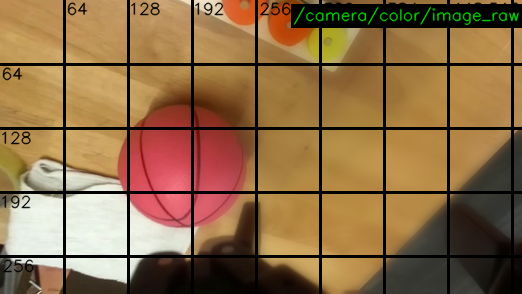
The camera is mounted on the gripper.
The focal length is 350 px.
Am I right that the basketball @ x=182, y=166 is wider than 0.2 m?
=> No.
